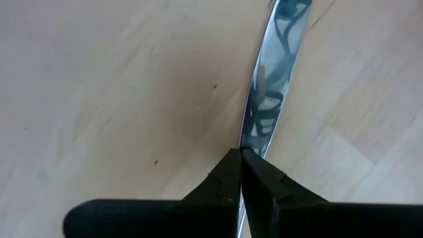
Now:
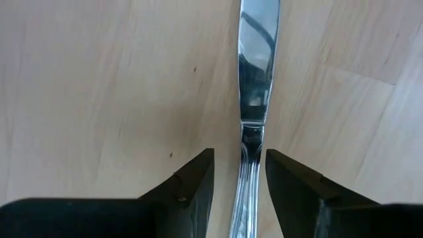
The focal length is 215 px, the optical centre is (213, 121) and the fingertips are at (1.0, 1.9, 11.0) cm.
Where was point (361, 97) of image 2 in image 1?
[350, 166]
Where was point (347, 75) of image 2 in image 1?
[344, 143]
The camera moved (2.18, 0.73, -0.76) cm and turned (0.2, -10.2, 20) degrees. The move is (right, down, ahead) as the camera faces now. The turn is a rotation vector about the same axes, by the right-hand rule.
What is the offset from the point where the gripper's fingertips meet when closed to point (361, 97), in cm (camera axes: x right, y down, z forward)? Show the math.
Match in image 1: (350, 166)
Lens distortion: small
Without the rotation = (350, 166) rotated by (-0.2, 10.2, -20) degrees = (420, 109)
Shift in x = 420 - 361 = 59 px
Pixels from centre = 420 - 213 = 207 px
Depth = (focal length × move right - pixels from centre × move ahead) / shift = (215 × 2.18 - 207 × (-0.76)) / 59 = (468.7 - (-157.32)) / 59 = 626.02 / 59 = 10.6 cm
Right of the camera = (x - centre x) × depth / focal length = (361 - 213) × 10.6 / 215 = 7.3 cm
Down from the camera = (y - centre y) × depth / focal length = (97 - 121) × 10.6 / 215 = -1.2 cm
Offset = (right, down, depth) - fingertips = (7.3, -1.2, 10.6) - (1.0, 1.9, 11.0) = (6.3, -3.1, -0.4) cm
Would the fingertips close on that exact spot? no
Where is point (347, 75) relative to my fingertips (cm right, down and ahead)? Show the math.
Match in image 1: (344, 143)
Lens distortion: small
Without the rotation = (344, 143) rotated by (-0.2, 10.2, -20) degrees = (403, 87)
Shift in x = 403 - 347 = 56 px
Pixels from centre = 403 - 213 = 190 px
Depth = (focal length × move right - pixels from centre × move ahead) / shift = (215 × 2.18 - 190 × (-0.76)) / 56 = (468.7 - (-144.4)) / 56 = 613.1 / 56 = 10.9 cm
Right of the camera = (x - centre x) × depth / focal length = (347 - 213) × 10.9 / 215 = 6.8 cm
Down from the camera = (y - centre y) × depth / focal length = (75 - 121) × 10.9 / 215 = -2.3 cm
Offset = (right, down, depth) - fingertips = (6.8, -2.3, 10.9) - (1.0, 1.9, 11.0) = (5.8, -4.2, -0.1) cm
Would the fingertips close on that exact spot? no
